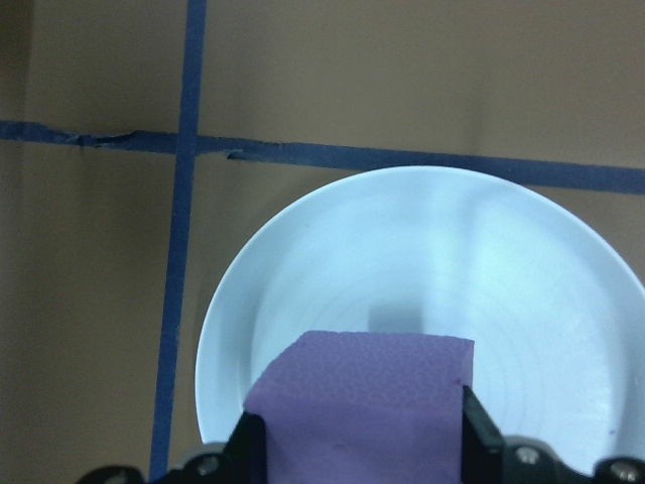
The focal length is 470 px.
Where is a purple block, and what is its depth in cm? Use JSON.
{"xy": [357, 407], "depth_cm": 12.5}
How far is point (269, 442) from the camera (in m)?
0.131
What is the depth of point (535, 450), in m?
0.111
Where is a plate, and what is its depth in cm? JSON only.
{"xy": [408, 249], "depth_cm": 20.1}
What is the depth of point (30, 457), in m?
0.253
